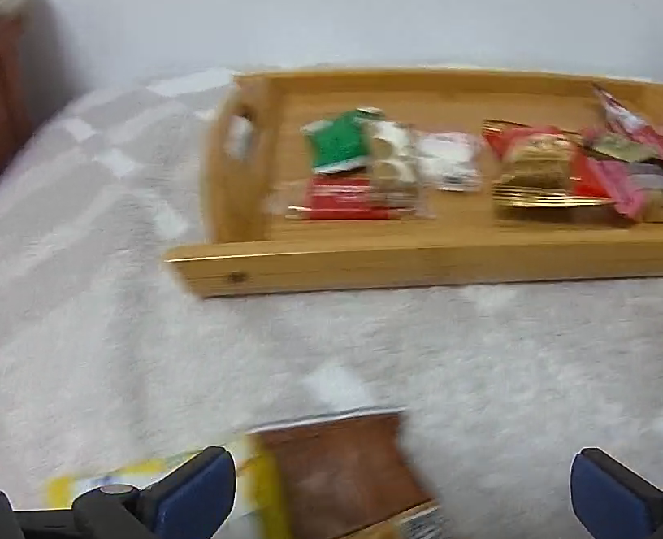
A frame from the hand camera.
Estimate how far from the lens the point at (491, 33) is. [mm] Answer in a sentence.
It's 635 mm away.
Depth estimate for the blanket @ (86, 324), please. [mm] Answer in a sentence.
I'd estimate 286 mm.
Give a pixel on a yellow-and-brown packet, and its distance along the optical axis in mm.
(330, 511), 189 mm
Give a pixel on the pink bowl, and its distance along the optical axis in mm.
I don't see a pink bowl.
